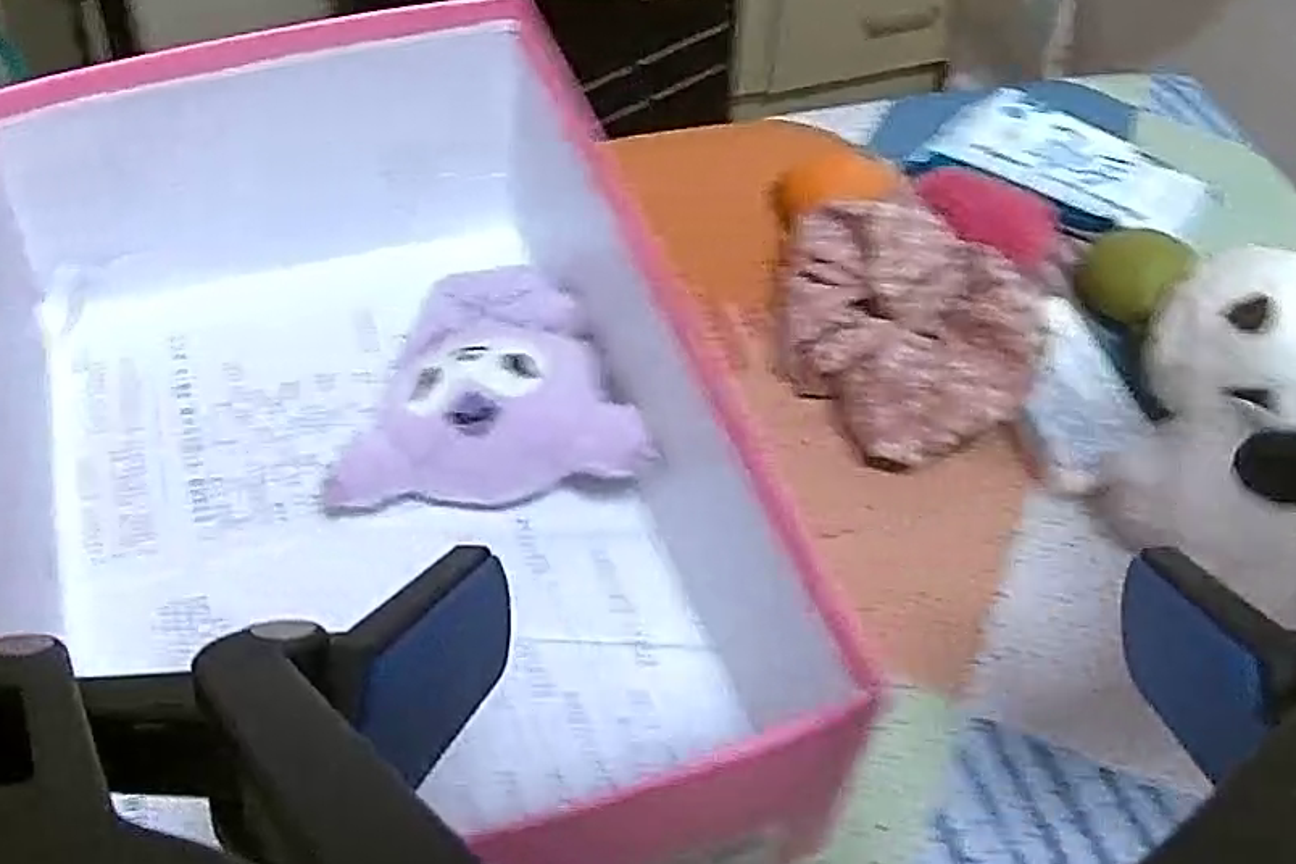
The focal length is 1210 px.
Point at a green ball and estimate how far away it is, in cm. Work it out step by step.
Pixel: (1125, 276)
Edges: (1095, 314), (1159, 233)
Size in pixels = √((1159 − 1095)² + (314 − 233)²) = 103 px
Physical size ≈ 4.1 cm
Depth = focal length × physical size / size in pixels = 1210 × 4.1 / 103 = 48.2 cm
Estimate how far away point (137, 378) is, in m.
0.389
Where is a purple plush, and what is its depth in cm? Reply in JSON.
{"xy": [489, 415], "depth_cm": 36.1}
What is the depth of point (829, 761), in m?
0.249
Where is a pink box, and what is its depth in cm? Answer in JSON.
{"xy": [194, 255], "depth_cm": 41.2}
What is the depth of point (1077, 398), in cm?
42.3
